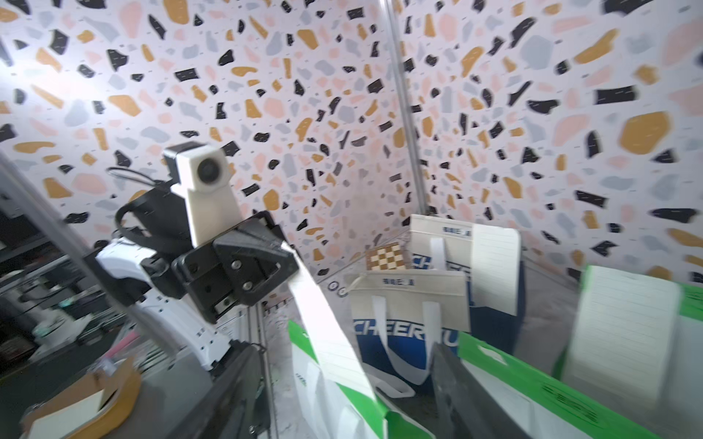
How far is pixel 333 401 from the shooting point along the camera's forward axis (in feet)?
1.026

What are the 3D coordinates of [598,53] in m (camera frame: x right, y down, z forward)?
(0.410, -0.249, 0.398)

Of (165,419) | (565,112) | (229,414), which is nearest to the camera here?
(229,414)

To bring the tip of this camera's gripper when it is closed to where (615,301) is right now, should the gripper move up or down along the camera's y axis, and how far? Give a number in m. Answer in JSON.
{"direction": "down", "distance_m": 0.041}

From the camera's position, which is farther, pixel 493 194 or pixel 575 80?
pixel 493 194

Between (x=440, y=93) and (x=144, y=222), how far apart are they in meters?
0.751

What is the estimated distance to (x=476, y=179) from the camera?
0.731 metres

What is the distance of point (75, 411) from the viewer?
0.616 meters

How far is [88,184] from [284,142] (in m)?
0.502

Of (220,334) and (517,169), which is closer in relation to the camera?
(220,334)

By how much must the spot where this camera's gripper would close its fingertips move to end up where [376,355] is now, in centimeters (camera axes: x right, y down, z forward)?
(5.4, 18.3, 35.4)

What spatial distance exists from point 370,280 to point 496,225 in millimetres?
527

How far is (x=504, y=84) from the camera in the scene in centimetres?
54.7

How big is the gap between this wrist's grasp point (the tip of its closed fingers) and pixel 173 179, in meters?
0.203

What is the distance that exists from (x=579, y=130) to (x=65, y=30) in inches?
42.32

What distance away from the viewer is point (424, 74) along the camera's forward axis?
73.8cm

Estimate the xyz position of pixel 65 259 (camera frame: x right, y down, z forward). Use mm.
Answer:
(-814, 114, 711)

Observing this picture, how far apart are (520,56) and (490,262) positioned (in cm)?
40.0

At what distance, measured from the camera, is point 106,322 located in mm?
1082

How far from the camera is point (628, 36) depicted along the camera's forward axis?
364 millimetres

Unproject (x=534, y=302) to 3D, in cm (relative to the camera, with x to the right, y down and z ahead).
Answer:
(42.9, 18.1, 56.2)

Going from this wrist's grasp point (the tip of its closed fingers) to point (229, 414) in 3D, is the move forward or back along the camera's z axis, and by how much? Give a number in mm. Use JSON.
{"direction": "back", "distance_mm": 24}

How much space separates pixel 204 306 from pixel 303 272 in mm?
97

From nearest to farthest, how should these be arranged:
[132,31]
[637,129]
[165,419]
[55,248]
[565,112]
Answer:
[637,129] < [565,112] < [132,31] < [165,419] < [55,248]

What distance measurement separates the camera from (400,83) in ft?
2.678

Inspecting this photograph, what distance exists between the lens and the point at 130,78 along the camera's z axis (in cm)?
59.5

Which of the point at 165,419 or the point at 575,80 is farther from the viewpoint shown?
the point at 165,419
